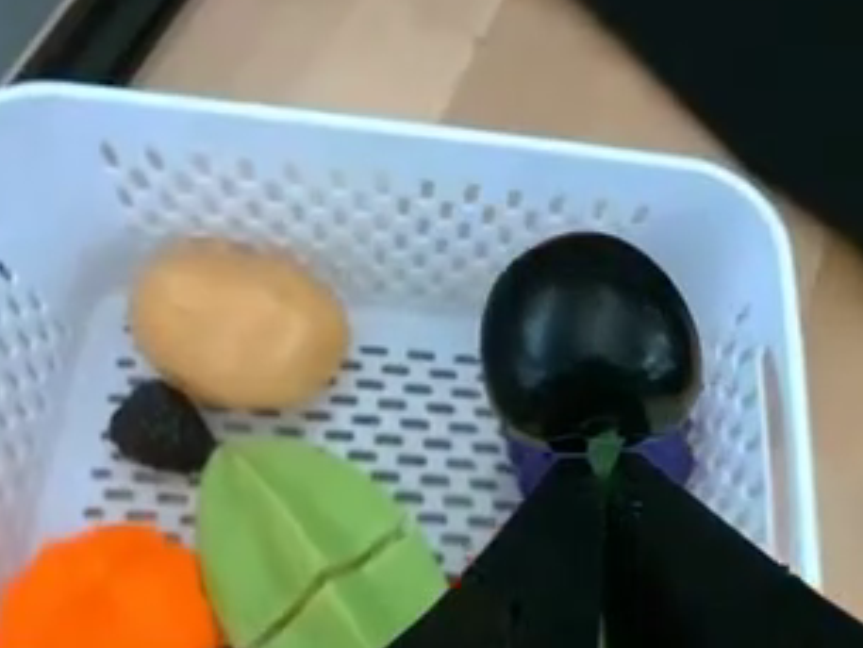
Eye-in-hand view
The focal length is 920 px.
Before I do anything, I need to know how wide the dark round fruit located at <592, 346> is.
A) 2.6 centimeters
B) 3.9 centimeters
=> A
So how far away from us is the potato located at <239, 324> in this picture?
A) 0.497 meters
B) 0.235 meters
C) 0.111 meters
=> B
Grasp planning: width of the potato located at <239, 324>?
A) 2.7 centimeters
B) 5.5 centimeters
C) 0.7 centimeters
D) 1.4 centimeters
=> B
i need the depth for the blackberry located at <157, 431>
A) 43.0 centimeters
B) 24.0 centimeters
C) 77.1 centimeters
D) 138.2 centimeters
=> B
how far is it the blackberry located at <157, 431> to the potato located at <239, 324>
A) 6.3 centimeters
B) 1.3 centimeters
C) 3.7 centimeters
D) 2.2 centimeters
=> C
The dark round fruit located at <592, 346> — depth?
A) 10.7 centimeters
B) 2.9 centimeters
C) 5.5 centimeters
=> A
